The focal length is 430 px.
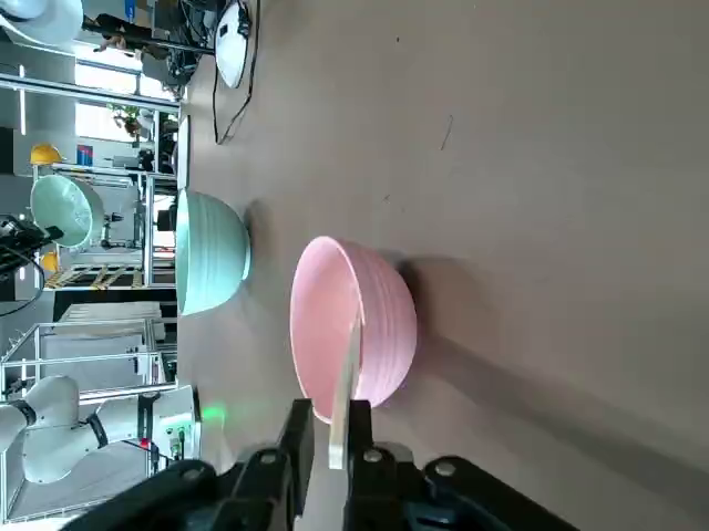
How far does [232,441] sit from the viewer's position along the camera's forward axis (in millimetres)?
799

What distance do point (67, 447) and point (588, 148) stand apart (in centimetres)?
123.4

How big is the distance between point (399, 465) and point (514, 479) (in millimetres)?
131

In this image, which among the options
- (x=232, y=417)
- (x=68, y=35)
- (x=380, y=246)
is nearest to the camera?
(x=380, y=246)

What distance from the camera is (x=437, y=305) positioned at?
26.3cm

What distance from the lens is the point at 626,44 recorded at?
0.16m

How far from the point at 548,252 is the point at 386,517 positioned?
150mm

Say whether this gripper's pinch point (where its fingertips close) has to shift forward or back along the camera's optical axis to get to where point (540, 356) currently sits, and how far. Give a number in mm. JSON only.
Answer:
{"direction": "forward", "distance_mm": 42}

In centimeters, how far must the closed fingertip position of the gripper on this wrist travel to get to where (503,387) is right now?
10.3

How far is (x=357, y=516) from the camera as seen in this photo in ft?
0.26

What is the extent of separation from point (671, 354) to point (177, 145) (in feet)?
5.76

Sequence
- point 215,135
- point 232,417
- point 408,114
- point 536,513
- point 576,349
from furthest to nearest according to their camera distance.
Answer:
point 215,135, point 232,417, point 408,114, point 576,349, point 536,513

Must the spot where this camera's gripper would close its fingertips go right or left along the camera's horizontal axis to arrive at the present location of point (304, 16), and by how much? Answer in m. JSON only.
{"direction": "left", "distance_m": 0.049}

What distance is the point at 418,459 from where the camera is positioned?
27.9 cm

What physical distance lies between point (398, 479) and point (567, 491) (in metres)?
0.13

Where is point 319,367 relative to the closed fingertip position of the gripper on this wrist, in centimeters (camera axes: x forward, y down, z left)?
(16.1, 2.0, 1.8)

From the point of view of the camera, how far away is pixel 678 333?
0.483 ft

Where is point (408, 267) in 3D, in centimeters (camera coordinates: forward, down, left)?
(29.2, 0.0, -3.5)

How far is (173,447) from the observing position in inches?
44.78

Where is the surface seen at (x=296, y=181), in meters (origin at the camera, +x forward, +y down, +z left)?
(0.494, -0.098, 0.069)

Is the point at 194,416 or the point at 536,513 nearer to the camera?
the point at 536,513

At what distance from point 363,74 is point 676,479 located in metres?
0.33

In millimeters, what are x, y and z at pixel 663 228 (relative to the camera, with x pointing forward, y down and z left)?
(152, -14, -109)

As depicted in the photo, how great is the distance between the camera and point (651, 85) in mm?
155

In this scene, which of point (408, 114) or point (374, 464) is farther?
point (408, 114)

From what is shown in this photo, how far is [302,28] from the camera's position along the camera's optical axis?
480 mm

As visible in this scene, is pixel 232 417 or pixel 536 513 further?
pixel 232 417
